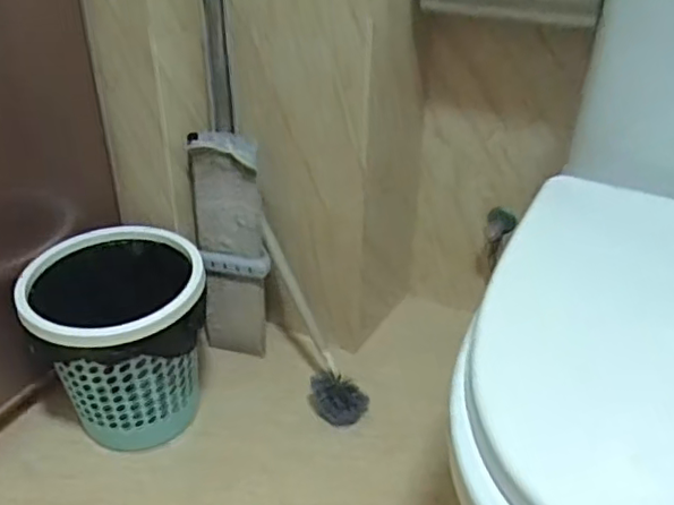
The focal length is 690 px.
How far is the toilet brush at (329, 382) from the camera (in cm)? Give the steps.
Opposite edges: (259, 218), (367, 408)
True size parallel to the image plane ≈ 36.0 cm
Size in the image = sqrt((367 - 259)^2 + (408 - 218)^2) = 219 px
Distance = focal length * true size / size in the image = 690 * 36.0 / 219 = 113.4 cm
